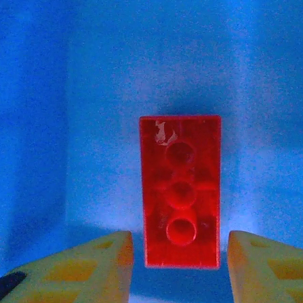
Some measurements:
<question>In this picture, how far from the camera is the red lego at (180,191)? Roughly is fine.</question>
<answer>4 in</answer>
